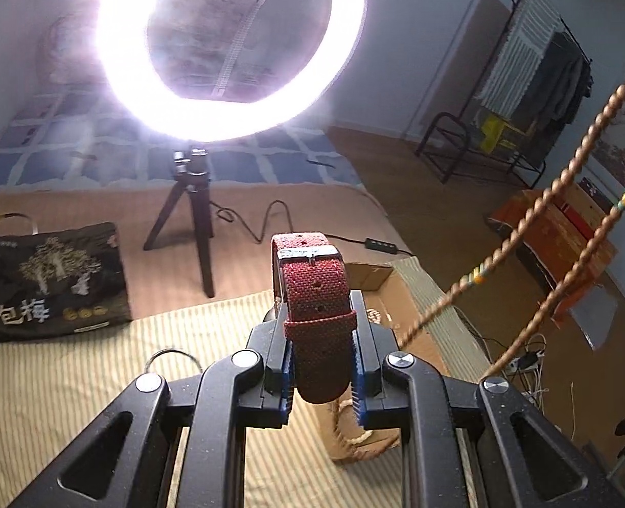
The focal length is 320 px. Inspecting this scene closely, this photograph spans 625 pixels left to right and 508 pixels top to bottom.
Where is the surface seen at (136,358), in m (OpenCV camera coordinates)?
(-0.208, 0.128, 0.318)

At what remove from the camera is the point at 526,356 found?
2.818 feet

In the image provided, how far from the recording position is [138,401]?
2.45 inches

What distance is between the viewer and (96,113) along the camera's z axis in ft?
2.064

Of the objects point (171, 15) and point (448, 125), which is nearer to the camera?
point (171, 15)

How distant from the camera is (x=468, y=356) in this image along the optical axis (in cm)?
48.3

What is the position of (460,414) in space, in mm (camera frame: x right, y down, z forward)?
(37, 42, 67)

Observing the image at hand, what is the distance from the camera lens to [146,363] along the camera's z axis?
0.320 meters

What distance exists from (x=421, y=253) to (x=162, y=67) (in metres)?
1.181

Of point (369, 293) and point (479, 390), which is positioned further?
point (369, 293)

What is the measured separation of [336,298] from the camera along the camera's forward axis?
91mm

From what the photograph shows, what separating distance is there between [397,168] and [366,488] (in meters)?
1.699

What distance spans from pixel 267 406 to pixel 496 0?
8.321 ft

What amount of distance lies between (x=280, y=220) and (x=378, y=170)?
3.943 feet

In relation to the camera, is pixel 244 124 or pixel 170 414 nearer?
pixel 170 414

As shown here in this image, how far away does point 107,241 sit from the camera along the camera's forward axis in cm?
27.2

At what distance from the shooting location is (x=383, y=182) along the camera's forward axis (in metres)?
1.548

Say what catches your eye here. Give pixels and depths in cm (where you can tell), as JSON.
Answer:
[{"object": "lit ring light", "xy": [230, 19]}, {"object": "red woven watch strap", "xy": [315, 300], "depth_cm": 9.0}, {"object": "thin metal bangle", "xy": [169, 359]}, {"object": "striped cloth", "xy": [39, 402]}, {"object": "necklace", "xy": [514, 244]}, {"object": "black tripod", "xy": [202, 223], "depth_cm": 37.1}]
